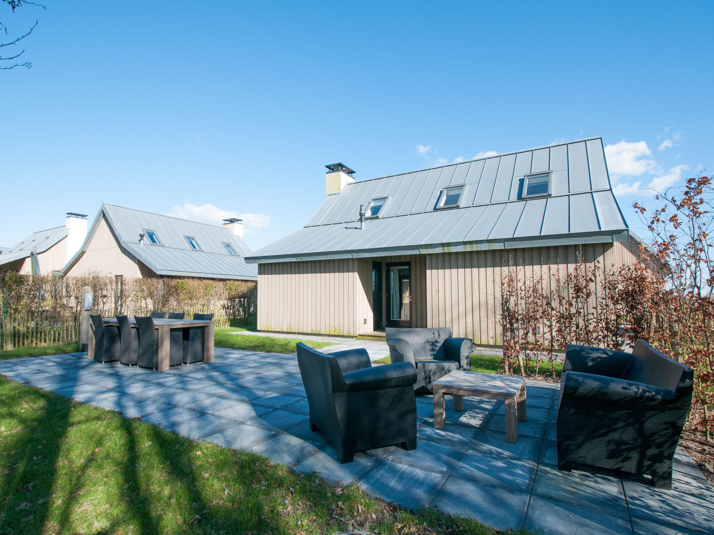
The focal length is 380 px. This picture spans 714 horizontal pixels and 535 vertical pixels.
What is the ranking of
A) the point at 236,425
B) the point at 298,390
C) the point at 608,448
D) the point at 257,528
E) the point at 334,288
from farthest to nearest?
1. the point at 334,288
2. the point at 298,390
3. the point at 236,425
4. the point at 608,448
5. the point at 257,528

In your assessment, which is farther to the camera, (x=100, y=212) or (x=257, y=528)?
(x=100, y=212)

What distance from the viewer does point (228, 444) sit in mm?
3314

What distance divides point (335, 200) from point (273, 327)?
228 inches

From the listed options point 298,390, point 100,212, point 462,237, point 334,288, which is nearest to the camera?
point 298,390

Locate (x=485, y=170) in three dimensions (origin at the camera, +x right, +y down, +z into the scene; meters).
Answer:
(4.24, -3.21, 12.37)

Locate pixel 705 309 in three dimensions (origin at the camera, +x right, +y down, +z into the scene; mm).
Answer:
(3048, 371, 3283)

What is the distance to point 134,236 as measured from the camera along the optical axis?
1914cm

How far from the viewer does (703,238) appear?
11.3 feet

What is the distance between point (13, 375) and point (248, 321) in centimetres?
993

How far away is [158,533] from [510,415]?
2803mm

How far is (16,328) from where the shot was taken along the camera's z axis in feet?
29.5

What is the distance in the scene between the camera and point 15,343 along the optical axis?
9039 mm

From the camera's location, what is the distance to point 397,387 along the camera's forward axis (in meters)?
3.15

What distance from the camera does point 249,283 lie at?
1764 cm

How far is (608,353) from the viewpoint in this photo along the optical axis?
397 centimetres

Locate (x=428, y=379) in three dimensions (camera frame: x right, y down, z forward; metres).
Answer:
(0.91, 1.42, 4.76)

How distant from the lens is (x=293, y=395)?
5.00 meters

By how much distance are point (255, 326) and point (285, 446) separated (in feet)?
40.4

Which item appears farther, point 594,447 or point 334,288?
point 334,288

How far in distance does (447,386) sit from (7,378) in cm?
696

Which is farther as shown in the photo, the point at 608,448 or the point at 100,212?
the point at 100,212

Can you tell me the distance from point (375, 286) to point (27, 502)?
10085 mm
